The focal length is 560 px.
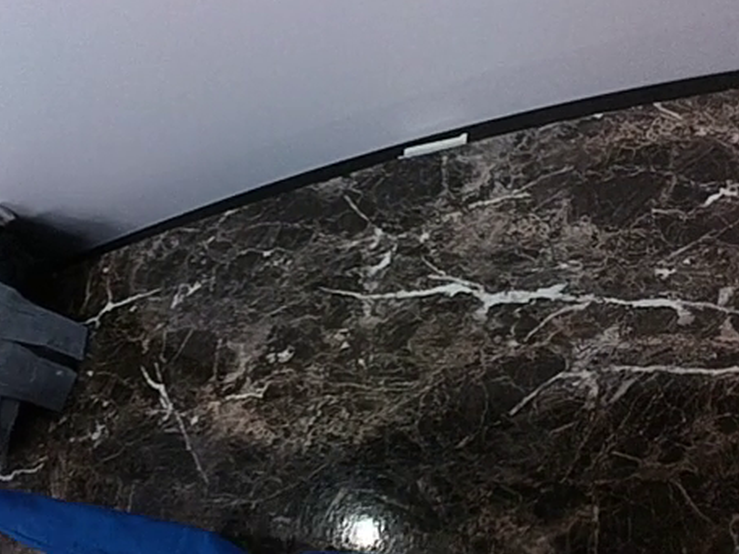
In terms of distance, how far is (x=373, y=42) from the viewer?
1.336 feet

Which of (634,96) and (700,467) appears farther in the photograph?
(634,96)

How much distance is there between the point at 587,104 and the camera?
40.4 cm

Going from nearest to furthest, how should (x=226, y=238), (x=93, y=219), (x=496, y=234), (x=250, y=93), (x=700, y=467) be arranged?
(x=700, y=467) < (x=496, y=234) < (x=250, y=93) < (x=226, y=238) < (x=93, y=219)

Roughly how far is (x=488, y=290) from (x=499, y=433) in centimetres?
9.8

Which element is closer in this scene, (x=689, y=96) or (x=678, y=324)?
(x=678, y=324)

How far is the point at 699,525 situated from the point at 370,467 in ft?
0.693

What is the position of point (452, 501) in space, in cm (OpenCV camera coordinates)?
(5.0, 13.6, 31.6)

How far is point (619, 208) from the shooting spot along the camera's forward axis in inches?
13.59

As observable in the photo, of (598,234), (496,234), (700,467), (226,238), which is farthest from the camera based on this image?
(226,238)

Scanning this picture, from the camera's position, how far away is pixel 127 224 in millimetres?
685

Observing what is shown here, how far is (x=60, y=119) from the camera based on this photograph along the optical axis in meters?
0.504

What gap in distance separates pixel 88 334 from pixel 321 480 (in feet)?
1.338

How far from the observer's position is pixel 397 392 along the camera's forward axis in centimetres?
37.1

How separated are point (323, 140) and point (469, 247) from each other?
0.199m

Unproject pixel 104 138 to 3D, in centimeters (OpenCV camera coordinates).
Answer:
(-28.0, -14.9, 53.2)

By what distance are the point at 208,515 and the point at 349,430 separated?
0.483 feet

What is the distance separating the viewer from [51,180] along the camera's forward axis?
60.3 centimetres

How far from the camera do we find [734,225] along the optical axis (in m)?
0.296

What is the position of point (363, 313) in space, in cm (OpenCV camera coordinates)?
(-0.4, 2.7, 41.7)

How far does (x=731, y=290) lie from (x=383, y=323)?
0.240 meters

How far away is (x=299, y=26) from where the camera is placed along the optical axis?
1.307 feet
